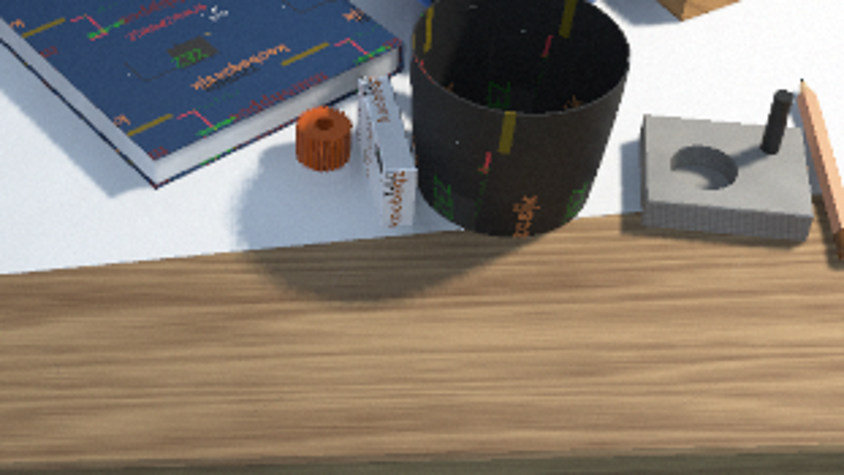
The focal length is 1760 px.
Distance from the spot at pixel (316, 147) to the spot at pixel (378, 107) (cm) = 3 centimeters
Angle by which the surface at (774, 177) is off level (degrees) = 0°
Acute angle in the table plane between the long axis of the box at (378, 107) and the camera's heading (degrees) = 15°
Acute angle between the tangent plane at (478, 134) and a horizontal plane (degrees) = 86°
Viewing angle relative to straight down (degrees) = 47°
